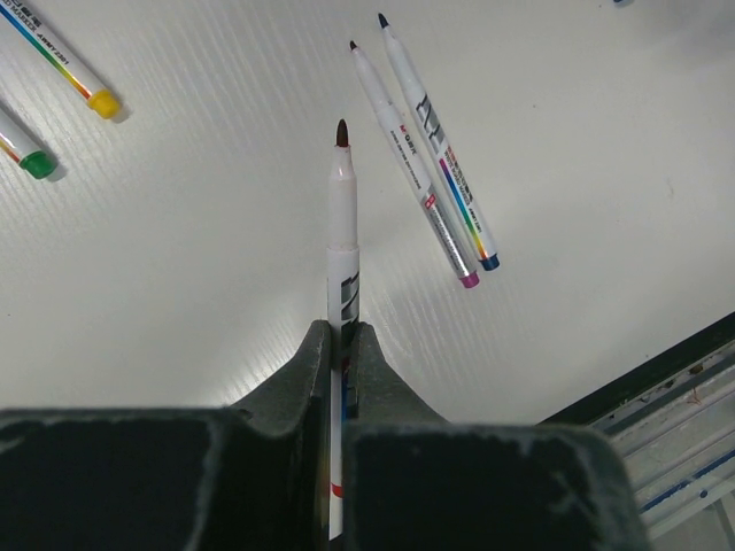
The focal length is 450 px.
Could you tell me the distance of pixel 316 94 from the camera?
0.208 metres

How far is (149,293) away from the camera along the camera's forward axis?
20.6 centimetres

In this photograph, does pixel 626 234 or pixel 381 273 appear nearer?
pixel 381 273

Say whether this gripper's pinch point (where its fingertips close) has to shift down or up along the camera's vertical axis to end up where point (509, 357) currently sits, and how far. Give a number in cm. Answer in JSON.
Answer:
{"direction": "down", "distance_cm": 2.7}

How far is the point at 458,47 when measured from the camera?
0.721 feet

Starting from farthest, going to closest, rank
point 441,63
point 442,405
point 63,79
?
1. point 442,405
2. point 441,63
3. point 63,79

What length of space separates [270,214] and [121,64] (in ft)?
0.286

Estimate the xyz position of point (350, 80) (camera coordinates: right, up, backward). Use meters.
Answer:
(-0.007, 0.093, -0.210)

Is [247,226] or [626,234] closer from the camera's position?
[247,226]

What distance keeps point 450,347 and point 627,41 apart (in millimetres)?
191

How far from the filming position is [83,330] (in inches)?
7.94

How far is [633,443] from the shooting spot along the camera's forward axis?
11.39 inches

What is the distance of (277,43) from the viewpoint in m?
0.200

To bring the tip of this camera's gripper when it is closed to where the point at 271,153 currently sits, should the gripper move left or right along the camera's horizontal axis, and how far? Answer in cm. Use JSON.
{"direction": "left", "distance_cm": 4.5}

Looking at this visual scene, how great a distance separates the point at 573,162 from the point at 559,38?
0.210ft

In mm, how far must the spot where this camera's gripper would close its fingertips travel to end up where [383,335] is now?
88

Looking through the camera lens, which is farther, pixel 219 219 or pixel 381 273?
pixel 381 273

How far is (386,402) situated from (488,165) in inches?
7.21

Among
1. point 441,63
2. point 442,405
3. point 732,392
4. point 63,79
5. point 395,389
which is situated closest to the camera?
point 395,389

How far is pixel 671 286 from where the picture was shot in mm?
276

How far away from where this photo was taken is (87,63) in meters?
0.185

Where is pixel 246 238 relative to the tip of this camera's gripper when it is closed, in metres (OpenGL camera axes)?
(-0.058, 0.038, -0.062)

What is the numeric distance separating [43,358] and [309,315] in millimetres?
121

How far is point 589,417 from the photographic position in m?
0.285

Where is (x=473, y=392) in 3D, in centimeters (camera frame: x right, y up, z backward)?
(6.1, -6.5, -25.5)

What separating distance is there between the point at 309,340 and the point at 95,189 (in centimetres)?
13.6

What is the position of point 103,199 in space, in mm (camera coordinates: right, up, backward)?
(-115, 35, -195)
